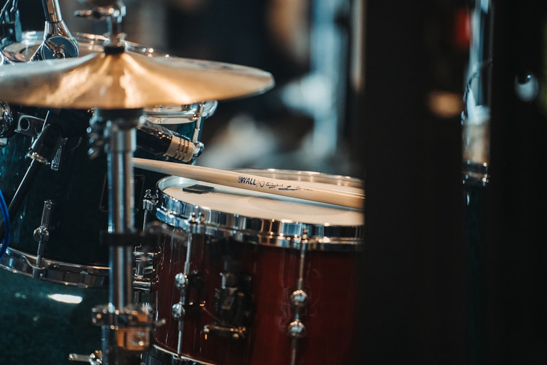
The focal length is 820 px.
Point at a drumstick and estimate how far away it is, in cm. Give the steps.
Position in the image: (254, 182)
Endpoints: (133, 161), (362, 202)
Size in the image = √((362 - 133)² + (202 - 161)²) = 233 px
Real size ≈ 26.8 cm
Distance = focal length · real size / size in the image = 820 · 26.8 / 233 = 94.3 cm
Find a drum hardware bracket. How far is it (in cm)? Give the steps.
Position in the image: (127, 325)
Endpoints: (92, 312), (150, 334)
Size in the image = √((150 - 92)² + (334 - 312)²) = 62 px
Real size ≈ 5.8 cm
Distance = focal length · real size / size in the image = 820 · 5.8 / 62 = 76.7 cm
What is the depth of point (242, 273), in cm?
85.3
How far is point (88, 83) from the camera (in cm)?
74.0
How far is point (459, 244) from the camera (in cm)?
53.2
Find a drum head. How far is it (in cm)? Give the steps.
Position in the image: (265, 210)
Endpoints: (161, 200), (363, 220)
Size in the image = √((363 - 161)² + (220 - 200)²) = 203 px
Real size ≈ 21.8 cm
Distance = focal length · real size / size in the image = 820 · 21.8 / 203 = 88.1 cm
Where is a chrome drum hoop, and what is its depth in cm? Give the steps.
Position in the image: (262, 225)
Endpoints: (157, 208), (362, 225)
Size in the image = √((362 - 157)² + (225 - 208)²) = 206 px
Real size ≈ 21.1 cm
Distance = focal length · real size / size in the image = 820 · 21.1 / 206 = 84.0 cm
